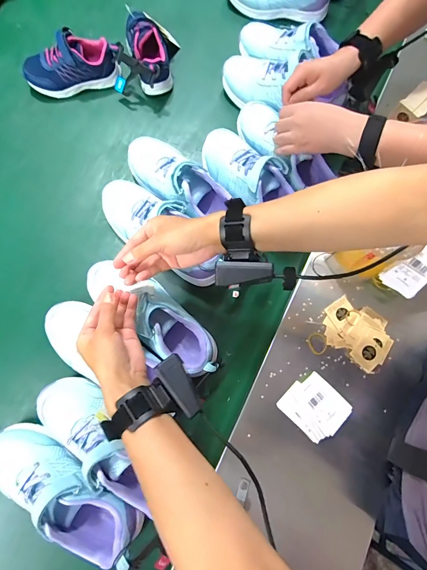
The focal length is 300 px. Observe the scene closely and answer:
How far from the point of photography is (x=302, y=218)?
1.010ft

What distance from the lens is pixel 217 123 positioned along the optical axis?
1.981 feet

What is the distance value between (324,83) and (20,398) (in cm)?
68.2

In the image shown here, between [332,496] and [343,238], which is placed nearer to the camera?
[343,238]

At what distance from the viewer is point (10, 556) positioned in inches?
16.96

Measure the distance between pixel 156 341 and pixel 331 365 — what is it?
0.912 ft

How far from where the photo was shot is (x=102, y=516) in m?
0.437

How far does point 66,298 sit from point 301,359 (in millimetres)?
412

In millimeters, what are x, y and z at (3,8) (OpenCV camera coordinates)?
(-451, -596, 656)

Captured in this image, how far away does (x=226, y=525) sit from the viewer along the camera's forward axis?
0.813ft

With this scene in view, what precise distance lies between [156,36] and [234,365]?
0.609 m

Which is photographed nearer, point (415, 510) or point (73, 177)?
point (415, 510)

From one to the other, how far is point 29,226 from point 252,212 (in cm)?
44.8

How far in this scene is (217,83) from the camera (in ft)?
2.056

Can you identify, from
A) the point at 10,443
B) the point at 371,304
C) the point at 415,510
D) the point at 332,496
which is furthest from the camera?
the point at 332,496

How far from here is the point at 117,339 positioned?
0.355m

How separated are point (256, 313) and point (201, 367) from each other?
0.490 ft

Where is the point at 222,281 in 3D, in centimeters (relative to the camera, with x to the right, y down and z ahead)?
(1.0, -0.4, 36.5)

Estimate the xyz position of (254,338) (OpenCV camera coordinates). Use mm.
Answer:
(68, 89, 506)

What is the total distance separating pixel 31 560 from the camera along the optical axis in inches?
17.10

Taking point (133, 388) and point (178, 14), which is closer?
point (133, 388)

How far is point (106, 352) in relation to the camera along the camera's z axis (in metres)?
0.341

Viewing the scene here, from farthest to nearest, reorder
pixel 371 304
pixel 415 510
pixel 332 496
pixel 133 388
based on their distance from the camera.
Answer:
pixel 332 496 > pixel 371 304 > pixel 415 510 > pixel 133 388
